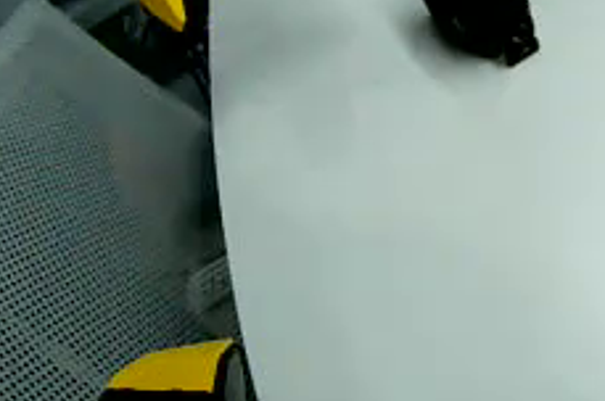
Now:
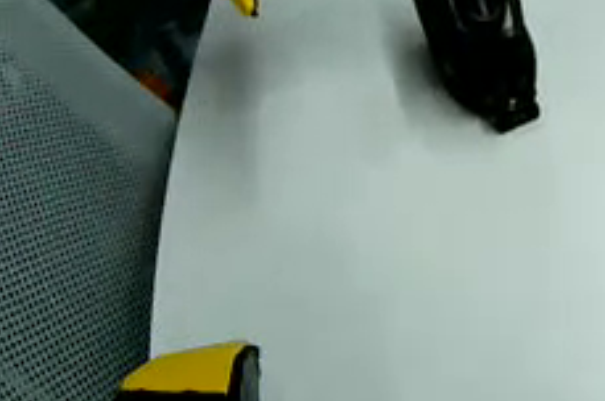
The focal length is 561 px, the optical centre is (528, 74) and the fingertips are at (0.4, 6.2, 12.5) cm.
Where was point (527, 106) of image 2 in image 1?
[528, 41]
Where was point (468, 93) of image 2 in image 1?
[475, 42]
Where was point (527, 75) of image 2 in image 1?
[524, 18]
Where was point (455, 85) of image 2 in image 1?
[462, 37]
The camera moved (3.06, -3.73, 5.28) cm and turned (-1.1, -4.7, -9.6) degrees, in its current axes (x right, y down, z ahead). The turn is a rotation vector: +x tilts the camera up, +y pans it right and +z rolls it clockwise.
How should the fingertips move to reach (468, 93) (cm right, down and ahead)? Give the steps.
Same point in image 1: (475, 42)
Lens distortion: small
Corrected for the turn = (475, 42) rotated by (1.1, 4.7, 9.6) degrees = (528, 27)
Disparity in y = 27 − 93 = -66 px
Pixels from centre = 27 − 74 = -47 px
Depth = (focal length × move down − pixels from centre × move ahead) / disparity = (561 × (-3.73) − (-47) × 5.28) / (-66) = (-2092.53 − (-248.16)) / (-66) = -1844.37 / (-66) = 27.9 cm
Right of the camera = (x − centre x) × depth / focal length = (468 − 528) × 27.9 / 561 = -3.0 cm
Down from the camera = (y − centre y) × depth / focal length = (93 − 74) × 27.9 / 561 = 0.9 cm
Offset = (right, down, depth) − fingertips = (-3.0, 0.9, 27.9) − (0.4, 6.2, 12.5) = (-3.4, -5.3, 15.4) cm
Between the fingers? no
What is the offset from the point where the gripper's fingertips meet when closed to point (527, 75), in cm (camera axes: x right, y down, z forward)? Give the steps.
Same point in image 1: (524, 18)
Lens distortion: small
Corrected for the turn = (524, 18) rotated by (1.1, 4.7, 9.6) degrees = (580, 11)
Disparity in y = 11 − 75 = -64 px
Pixels from centre = 11 − 74 = -63 px
Depth = (focal length × move down − pixels from centre × move ahead) / disparity = (561 × (-3.73) − (-63) × 5.28) / (-64) = (-2092.53 − (-332.64)) / (-64) = -1759.89 / (-64) = 27.5 cm
Right of the camera = (x − centre x) × depth / focal length = (527 − 528) × 27.5 / 561 = 0.0 cm
Down from the camera = (y − centre y) × depth / focal length = (75 − 74) × 27.5 / 561 = 0.0 cm
Offset = (right, down, depth) − fingertips = (0.0, 0.0, 27.5) − (0.4, 6.2, 12.5) = (-0.4, -6.2, 15.0) cm
Between the fingers? no
